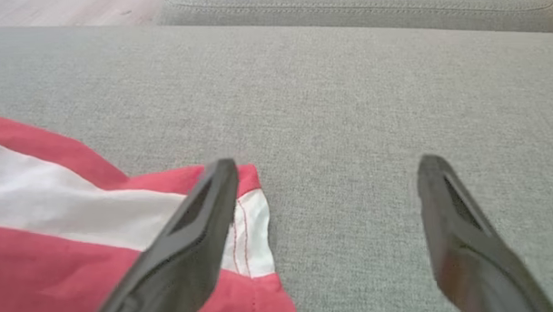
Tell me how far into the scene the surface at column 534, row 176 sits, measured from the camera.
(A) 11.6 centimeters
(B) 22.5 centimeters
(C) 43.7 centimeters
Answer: (B) 22.5 centimeters
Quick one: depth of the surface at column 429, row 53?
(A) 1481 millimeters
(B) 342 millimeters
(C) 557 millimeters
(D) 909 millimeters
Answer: (B) 342 millimeters
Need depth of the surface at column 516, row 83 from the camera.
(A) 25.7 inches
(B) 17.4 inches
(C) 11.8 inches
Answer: (C) 11.8 inches
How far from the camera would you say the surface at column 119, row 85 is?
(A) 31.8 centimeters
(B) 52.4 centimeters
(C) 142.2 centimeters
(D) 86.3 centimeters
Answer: (A) 31.8 centimeters
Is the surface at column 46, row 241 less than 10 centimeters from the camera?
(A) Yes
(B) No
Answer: (B) No
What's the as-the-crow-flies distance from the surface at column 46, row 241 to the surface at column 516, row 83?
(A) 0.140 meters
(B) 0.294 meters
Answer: (B) 0.294 meters
